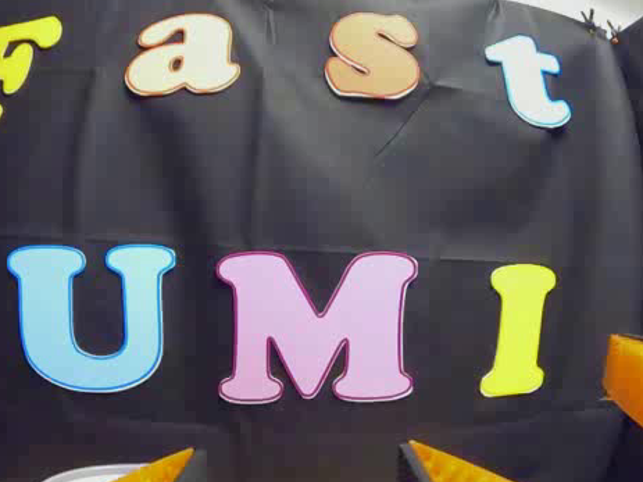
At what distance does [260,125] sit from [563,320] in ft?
2.29

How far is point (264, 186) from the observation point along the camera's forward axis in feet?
2.31

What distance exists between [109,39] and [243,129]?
370mm

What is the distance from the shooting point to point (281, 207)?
0.71 m

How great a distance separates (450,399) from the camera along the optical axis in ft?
2.36

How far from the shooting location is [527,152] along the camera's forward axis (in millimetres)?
786

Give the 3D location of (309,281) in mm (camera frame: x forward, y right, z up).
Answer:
(713, -20, -74)

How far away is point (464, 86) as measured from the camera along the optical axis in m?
0.78

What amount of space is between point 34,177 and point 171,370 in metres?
0.47

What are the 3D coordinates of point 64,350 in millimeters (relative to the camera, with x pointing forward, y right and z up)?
(649, -440, -210)

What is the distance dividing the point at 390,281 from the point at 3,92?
2.866ft

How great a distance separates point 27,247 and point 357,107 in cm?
65.2

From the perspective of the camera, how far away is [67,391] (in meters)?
0.65

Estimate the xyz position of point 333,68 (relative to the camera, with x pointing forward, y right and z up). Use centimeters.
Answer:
(75.4, 2.6, 35.6)

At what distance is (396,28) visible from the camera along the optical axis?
771mm

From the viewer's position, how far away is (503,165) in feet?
2.55

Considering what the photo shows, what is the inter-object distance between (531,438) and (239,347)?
0.61 metres

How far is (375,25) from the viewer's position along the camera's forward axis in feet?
2.52
